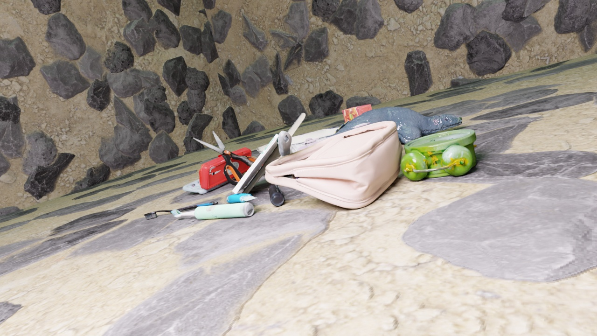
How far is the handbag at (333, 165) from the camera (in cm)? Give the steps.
Edges: (266, 180), (398, 138)
Physical span parallel to the image plane ≈ 24.0 cm
Span in the image = sqrt((398 - 266)^2 + (180 - 138)^2) = 139 px
Focal length ≈ 430 px
Depth = focal length * physical span / span in the image = 430 * 24.0 / 139 = 74.2 cm
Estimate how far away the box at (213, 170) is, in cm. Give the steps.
Edges: (182, 189), (252, 153)
Physical span parallel to the image plane ≈ 22.4 cm
Span in the image = sqrt((252 - 182)^2 + (189 - 153)^2) = 79 px
Depth = focal length * physical span / span in the image = 430 * 22.4 / 79 = 121.9 cm
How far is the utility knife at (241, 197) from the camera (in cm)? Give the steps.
Edges: (226, 199), (256, 197)
Physical span parallel to the image plane ≈ 5.8 cm
Span in the image = sqrt((256 - 226)^2 + (199 - 197)^2) = 30 px
Depth = focal length * physical span / span in the image = 430 * 5.8 / 30 = 83.1 cm
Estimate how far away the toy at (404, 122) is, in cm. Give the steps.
Edges: (336, 133), (461, 118)
Physical span parallel to the image plane ≈ 31.5 cm
Span in the image = sqrt((461 - 336)^2 + (133 - 118)^2) = 126 px
Depth = focal length * physical span / span in the image = 430 * 31.5 / 126 = 107.5 cm
